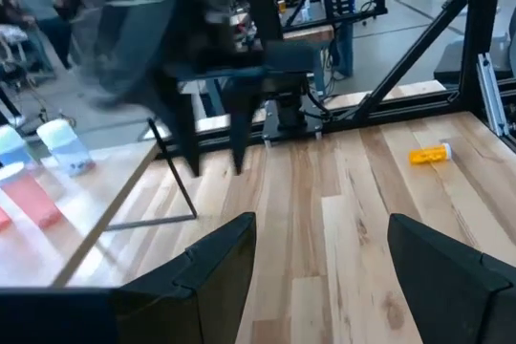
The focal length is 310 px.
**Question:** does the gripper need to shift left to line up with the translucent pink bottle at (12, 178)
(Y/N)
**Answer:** Y.

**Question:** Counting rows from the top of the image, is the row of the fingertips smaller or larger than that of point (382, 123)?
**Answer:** Larger.

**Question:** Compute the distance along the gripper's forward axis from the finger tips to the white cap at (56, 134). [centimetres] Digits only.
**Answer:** 24.8

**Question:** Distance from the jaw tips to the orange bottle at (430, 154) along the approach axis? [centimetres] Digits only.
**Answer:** 38.6

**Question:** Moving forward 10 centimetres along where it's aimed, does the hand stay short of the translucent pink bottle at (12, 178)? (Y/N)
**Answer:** Y.

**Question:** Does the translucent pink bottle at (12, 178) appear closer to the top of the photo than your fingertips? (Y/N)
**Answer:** Y.

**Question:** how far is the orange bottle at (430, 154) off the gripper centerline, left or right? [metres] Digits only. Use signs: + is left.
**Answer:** -0.199

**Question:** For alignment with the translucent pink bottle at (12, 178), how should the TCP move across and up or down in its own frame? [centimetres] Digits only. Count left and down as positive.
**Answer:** 26.4, 4.0

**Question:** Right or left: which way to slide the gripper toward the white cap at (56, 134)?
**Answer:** left

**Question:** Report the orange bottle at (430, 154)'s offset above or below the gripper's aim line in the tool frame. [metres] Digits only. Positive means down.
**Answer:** 0.084

